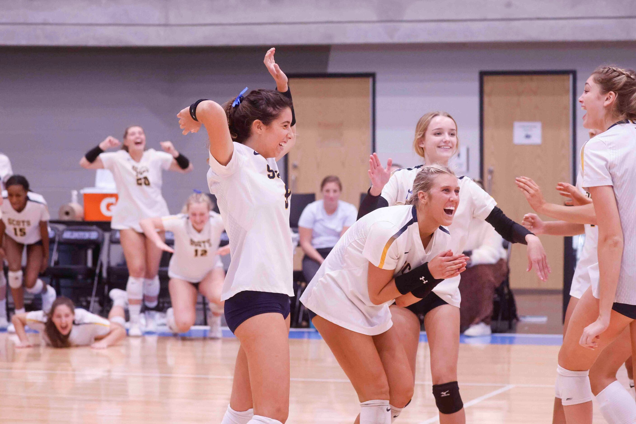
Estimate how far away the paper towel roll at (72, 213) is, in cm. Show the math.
Edge pixels: (58, 212), (83, 212)
Actual span ~ 30.9 cm
Span in pixels = 83 - 58 = 25 px
Focal length ~ 1330 px
Depth = focal length * actual span / span in pixels = 1330 * 30.9 / 25 = 1643.9 cm
